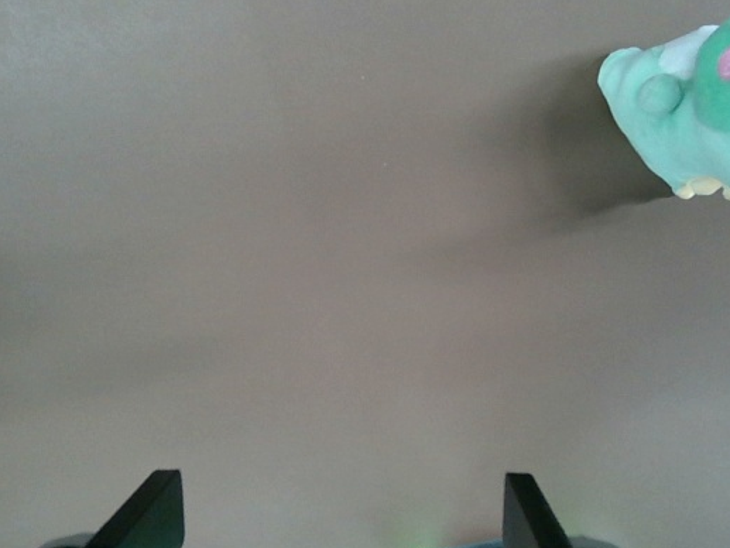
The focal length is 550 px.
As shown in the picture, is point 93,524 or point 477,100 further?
point 93,524

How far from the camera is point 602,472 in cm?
58.6

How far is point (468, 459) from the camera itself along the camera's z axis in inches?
22.58

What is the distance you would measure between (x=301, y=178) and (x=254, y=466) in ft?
1.009

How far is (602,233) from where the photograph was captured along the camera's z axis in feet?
1.579

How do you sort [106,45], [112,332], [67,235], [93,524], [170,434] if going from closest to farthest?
[106,45] < [67,235] < [112,332] < [170,434] < [93,524]

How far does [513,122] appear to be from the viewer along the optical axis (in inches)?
17.44

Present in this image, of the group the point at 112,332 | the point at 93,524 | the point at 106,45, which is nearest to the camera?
the point at 106,45

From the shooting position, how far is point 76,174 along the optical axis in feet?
1.480

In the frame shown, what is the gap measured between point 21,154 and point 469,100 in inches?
14.16

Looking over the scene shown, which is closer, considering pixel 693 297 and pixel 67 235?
pixel 67 235

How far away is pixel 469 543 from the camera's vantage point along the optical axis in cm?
62.8

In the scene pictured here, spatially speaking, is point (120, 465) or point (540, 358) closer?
point (540, 358)

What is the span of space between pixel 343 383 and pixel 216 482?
0.595 ft

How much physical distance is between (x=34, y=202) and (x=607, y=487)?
2.087ft

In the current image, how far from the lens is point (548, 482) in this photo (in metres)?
0.589

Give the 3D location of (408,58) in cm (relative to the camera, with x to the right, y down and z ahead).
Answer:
(3.4, -16.6, 42.4)

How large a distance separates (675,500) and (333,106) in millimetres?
573

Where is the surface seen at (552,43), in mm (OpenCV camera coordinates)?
(146, -180, 422)

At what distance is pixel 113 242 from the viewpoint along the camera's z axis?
0.474 metres

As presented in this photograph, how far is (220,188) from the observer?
45.8 cm

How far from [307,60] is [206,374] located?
299 millimetres

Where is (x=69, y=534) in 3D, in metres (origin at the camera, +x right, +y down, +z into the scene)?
(-0.322, 0.285, 0.597)
